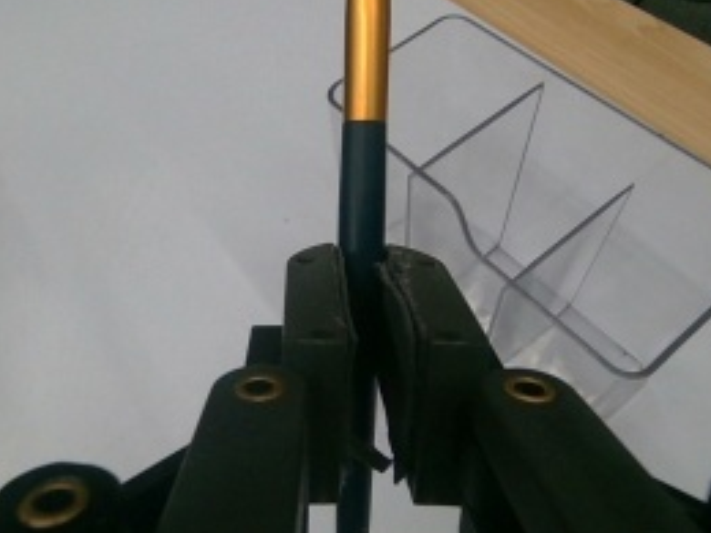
**Question:** How far apart are the pen at (362, 162) and the spot at (108, 45) in real space, point to point? No need to be exact.
**Answer:** 36 cm

**Question:** Distance between the spot at (698, 291) and the spot at (359, 274) please
No need to be exact.
**Answer:** 15 cm

**Question:** Out of the spot at (108, 45) and the pen at (362, 162), which one is the farther away?
**Answer:** The spot at (108, 45)

